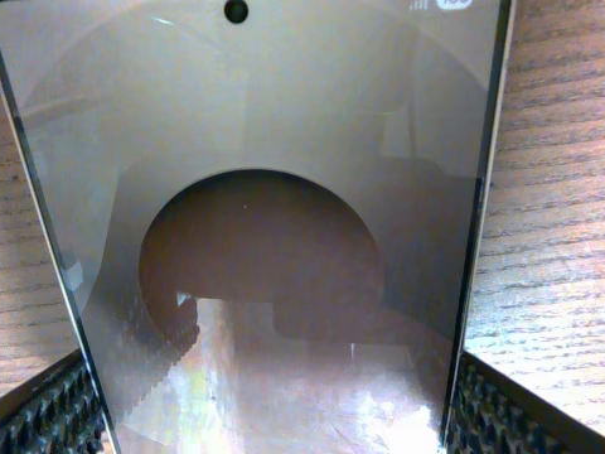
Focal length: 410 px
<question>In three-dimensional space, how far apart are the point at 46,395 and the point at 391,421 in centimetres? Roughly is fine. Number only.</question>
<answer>7</answer>
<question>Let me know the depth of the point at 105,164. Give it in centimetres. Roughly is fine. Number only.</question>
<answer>7</answer>
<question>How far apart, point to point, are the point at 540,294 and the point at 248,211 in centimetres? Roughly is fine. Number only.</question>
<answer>7</answer>
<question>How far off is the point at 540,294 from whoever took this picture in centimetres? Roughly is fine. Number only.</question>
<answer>9</answer>
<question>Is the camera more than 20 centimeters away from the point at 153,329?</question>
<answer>Nope.</answer>
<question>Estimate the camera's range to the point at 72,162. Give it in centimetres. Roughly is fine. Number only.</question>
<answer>7</answer>
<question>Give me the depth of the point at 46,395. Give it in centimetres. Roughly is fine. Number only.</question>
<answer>7</answer>
